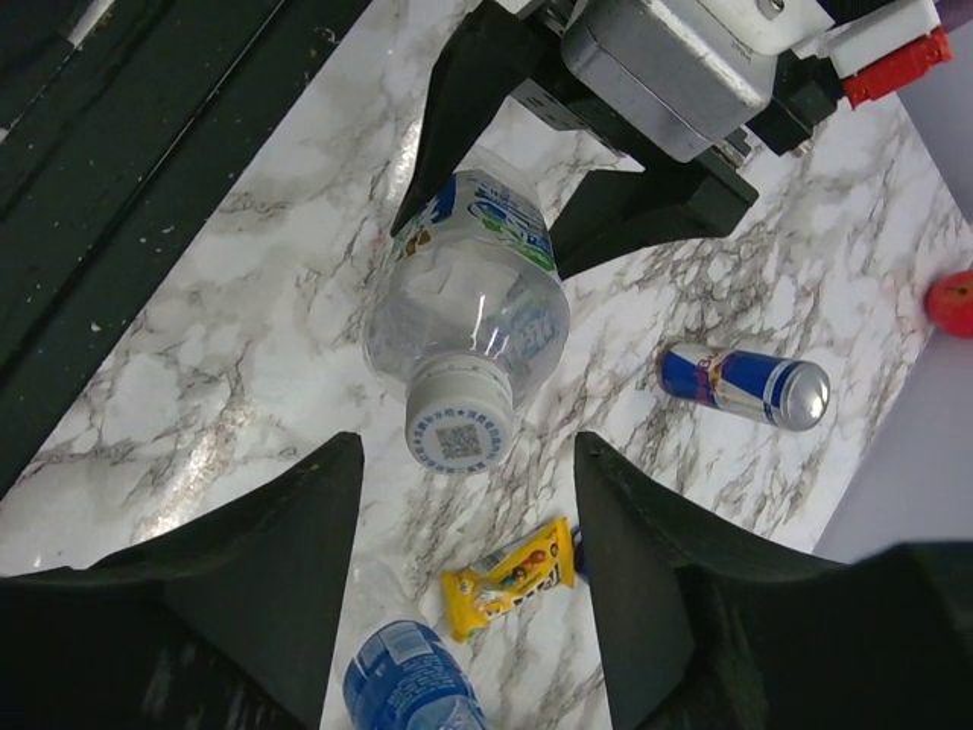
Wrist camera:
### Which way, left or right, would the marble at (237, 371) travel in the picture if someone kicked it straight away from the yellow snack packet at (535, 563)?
left

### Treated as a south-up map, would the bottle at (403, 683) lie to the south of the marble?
no

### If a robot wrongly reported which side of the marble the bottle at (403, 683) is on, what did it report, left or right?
left

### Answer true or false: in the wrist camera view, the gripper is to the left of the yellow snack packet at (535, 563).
true

